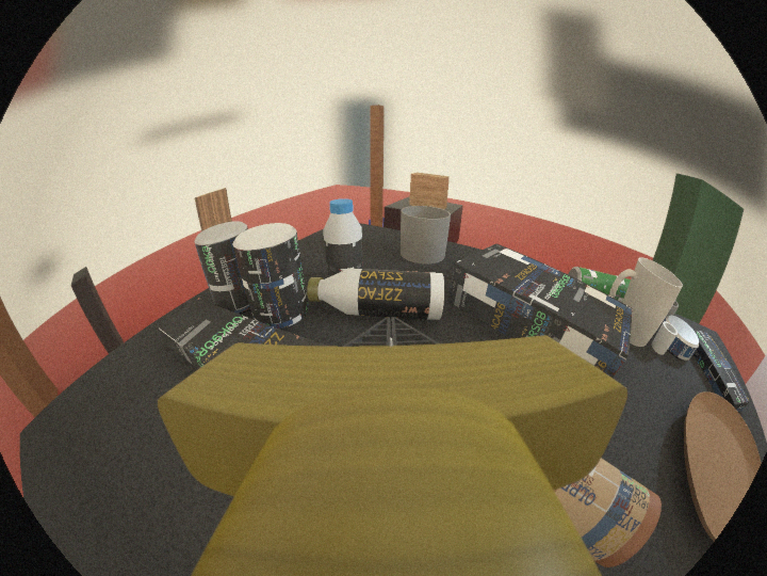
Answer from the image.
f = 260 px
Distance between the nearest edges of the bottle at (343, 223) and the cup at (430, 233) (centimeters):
9.9 centimetres
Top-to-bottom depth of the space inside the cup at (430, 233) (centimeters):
7.5 centimetres
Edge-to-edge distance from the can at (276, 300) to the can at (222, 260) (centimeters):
0.6 centimetres
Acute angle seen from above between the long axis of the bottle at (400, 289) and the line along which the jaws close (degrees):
4 deg
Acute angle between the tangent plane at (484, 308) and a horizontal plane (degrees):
90 deg
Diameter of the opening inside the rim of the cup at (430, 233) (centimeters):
8.1 centimetres
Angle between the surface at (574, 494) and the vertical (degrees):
59 deg
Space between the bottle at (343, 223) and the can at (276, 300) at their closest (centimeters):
4.4 centimetres
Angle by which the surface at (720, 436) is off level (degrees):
0 deg
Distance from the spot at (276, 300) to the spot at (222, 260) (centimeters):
8.8 centimetres
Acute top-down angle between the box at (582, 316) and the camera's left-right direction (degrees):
50 deg
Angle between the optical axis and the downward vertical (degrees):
58 deg
